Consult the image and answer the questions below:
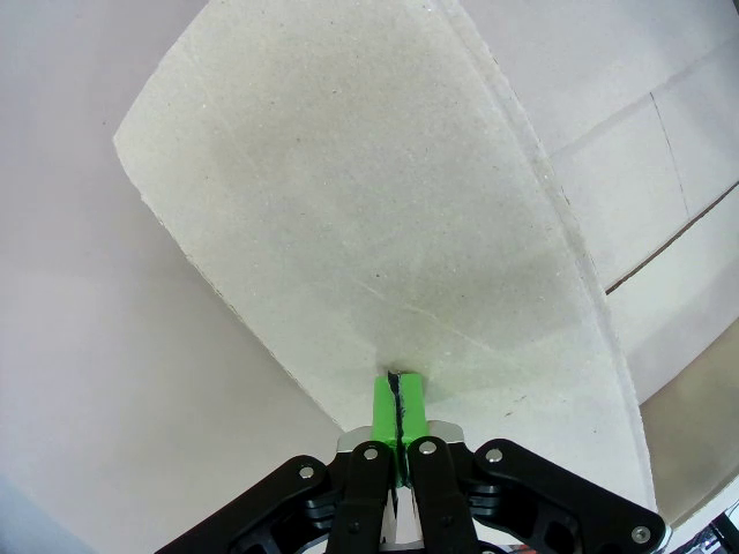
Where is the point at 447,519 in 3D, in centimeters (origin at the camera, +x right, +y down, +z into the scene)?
(1.7, 5.0, 7.7)

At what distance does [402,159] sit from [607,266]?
176mm

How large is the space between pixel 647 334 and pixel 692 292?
0.160 feet

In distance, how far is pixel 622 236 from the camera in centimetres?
21.4

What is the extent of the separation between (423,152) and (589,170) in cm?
14.2

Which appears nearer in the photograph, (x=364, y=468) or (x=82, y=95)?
(x=364, y=468)

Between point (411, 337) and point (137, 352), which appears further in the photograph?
point (137, 352)

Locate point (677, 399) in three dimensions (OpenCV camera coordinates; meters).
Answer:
(0.238, 0.090, 0.251)

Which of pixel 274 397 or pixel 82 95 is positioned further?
pixel 274 397

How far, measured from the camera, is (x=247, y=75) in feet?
0.350

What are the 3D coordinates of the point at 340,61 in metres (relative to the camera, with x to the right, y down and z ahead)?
(-0.007, -0.057, 0.098)

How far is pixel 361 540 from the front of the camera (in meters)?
0.073

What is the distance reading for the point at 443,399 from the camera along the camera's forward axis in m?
0.151

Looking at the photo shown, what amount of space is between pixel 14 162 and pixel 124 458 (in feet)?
0.712

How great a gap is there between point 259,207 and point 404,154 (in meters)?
0.051

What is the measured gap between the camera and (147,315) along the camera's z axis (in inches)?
8.33

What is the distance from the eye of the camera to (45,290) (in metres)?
0.199

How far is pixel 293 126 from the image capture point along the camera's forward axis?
111 millimetres

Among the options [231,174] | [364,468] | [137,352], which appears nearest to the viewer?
[364,468]

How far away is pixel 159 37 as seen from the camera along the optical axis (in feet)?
0.513

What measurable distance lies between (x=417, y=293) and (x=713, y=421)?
0.886 feet

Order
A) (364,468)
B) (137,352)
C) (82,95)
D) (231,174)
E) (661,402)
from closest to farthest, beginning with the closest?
1. (364,468)
2. (231,174)
3. (82,95)
4. (137,352)
5. (661,402)

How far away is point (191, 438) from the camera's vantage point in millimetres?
248
